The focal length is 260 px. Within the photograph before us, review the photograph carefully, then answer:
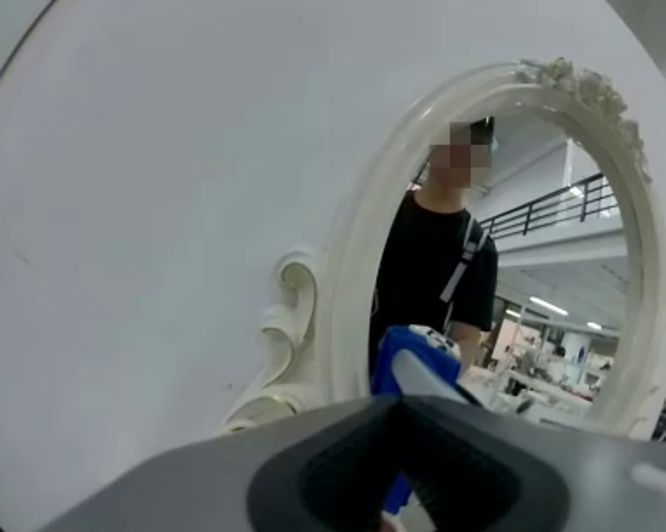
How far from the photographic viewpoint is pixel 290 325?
242mm

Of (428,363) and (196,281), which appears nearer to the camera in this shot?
(428,363)

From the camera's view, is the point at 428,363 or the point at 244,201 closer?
the point at 428,363

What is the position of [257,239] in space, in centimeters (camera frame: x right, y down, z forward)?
(-7.4, -2.5, 26.0)

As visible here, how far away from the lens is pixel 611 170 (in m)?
0.271

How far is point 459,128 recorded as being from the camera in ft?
0.826

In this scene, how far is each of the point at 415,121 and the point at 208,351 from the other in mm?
311

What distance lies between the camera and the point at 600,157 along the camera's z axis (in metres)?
0.276

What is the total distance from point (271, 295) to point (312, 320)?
4.8 centimetres

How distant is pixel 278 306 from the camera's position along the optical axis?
0.816 ft

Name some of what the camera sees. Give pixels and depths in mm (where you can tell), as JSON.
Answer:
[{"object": "blue cloth", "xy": [386, 368], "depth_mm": 234}, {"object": "vanity mirror", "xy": [527, 255]}, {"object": "white wall", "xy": [140, 170]}]

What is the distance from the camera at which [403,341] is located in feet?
0.773

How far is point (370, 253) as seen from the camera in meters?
0.244

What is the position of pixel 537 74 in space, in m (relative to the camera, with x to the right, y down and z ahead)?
(0.254, -0.260, 0.233)

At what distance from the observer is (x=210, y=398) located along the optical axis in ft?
0.815

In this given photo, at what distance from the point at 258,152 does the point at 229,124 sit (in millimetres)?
53

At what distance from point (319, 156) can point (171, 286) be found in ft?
0.661
